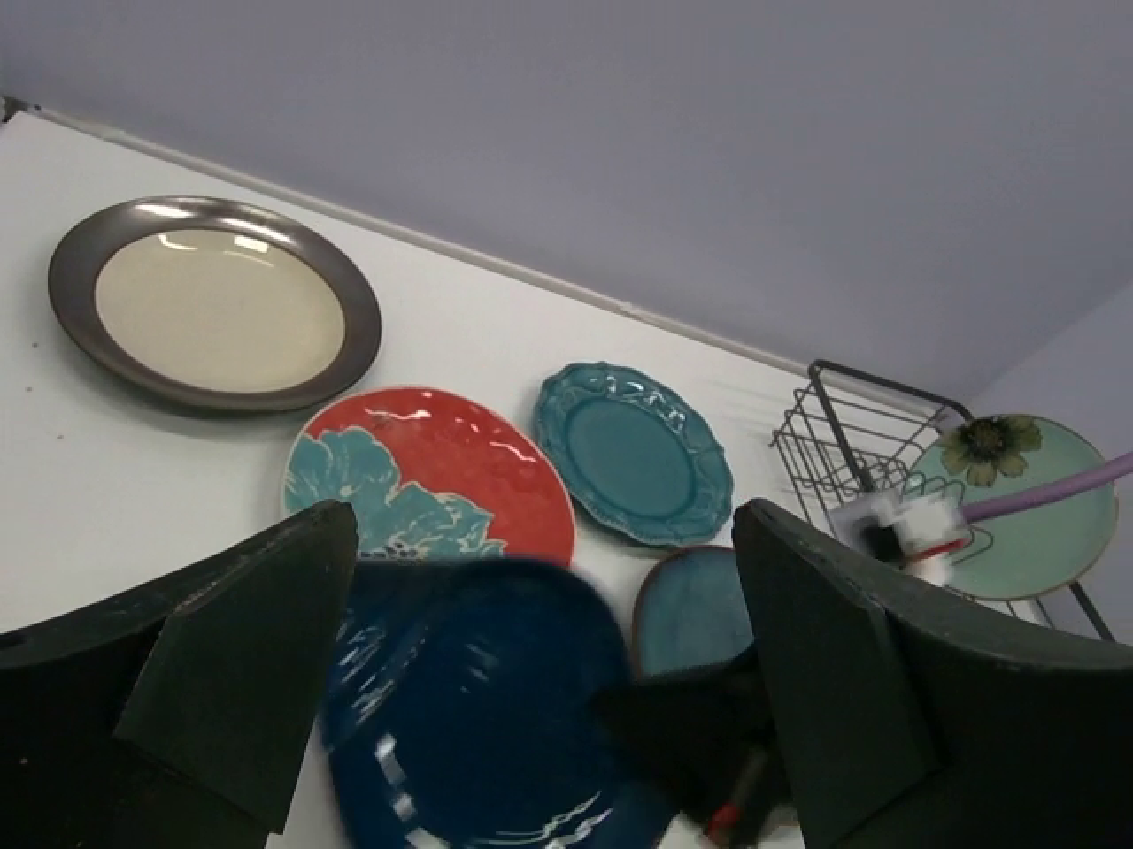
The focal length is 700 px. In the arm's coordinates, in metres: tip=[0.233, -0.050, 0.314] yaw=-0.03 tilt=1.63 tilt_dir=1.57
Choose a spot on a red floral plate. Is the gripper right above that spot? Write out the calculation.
Red floral plate: pixel (443, 481)
Going straight down, the gripper lands at: (302, 830)
Gap right in the picture ≈ 0.042 m
Gap up in the picture ≈ 0.238 m
Picture right, in the arm's axes = (cos(yaw), sin(yaw)) = (cos(-0.03), sin(-0.03)) = (1.000, -0.030)
Picture up, in the arm's axes = (-sin(yaw), cos(yaw)) = (0.030, 1.000)
Move = gap right * picture right + gap up * picture up = 0.042 * (1.000, -0.030) + 0.238 * (0.030, 1.000) = (0.049, 0.237) m
New position = tip + move = (0.233, -0.050) + (0.049, 0.237) = (0.282, 0.187) m
Length of the move = sqrt(0.049^2 + 0.237^2) = 0.242 m
Lined up (within 0.02 m)? 0.242 >= 0.02, so no
